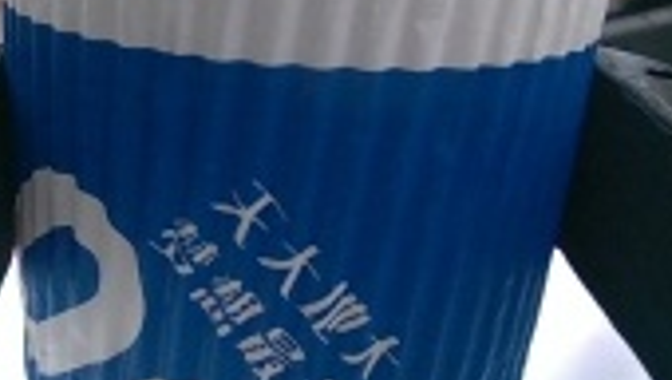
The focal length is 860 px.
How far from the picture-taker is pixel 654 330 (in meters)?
0.090

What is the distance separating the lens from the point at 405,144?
73 mm

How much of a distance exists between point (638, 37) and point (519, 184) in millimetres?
305

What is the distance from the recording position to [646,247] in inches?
3.57

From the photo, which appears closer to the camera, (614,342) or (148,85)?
(148,85)

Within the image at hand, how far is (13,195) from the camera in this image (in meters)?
0.092

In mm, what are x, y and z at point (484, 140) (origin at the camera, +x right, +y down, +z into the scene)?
(13, -4, 77)

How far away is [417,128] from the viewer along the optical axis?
0.239ft

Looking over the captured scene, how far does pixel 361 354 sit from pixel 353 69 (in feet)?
0.089

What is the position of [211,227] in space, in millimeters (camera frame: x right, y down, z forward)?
(-11, 3, 75)

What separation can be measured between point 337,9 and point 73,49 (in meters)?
0.025

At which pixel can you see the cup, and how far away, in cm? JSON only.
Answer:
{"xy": [310, 156], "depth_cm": 7.2}

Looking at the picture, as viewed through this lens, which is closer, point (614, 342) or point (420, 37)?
point (420, 37)

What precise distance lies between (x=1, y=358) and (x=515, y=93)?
0.297m

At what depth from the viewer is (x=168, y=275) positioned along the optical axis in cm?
7.7

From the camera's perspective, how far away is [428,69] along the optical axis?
7.1 centimetres

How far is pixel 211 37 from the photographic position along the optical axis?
0.068 metres

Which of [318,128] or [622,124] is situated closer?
[318,128]
